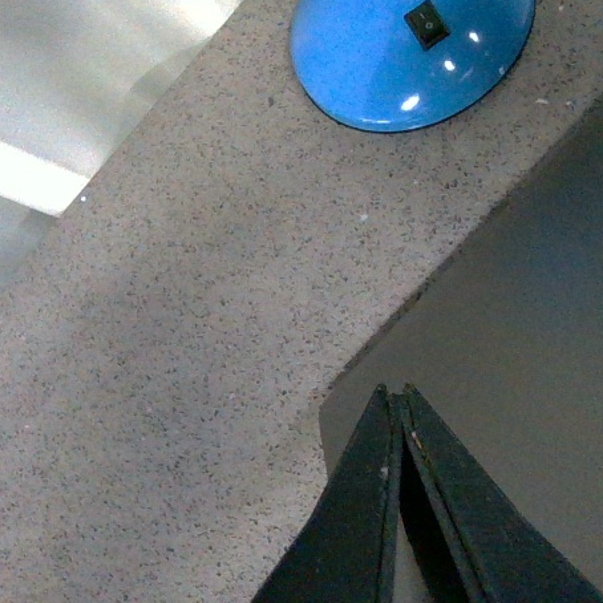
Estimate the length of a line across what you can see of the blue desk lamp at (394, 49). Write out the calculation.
True size ≈ 13.2 cm
Edges: (291, 49), (521, 49)
Size in the image = 521 - 291 = 230 px
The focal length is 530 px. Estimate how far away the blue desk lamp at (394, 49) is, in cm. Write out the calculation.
Depth = focal length * true size / size in the image = 530 * 13.2 / 230 = 30.4 cm
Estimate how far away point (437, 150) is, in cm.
28.1
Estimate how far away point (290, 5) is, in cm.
34.2
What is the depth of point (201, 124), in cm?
34.5
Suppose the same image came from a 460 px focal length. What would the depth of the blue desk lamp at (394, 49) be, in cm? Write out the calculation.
Depth = focal length * true size / size in the image = 460 * 13.2 / 230 = 26.4 cm
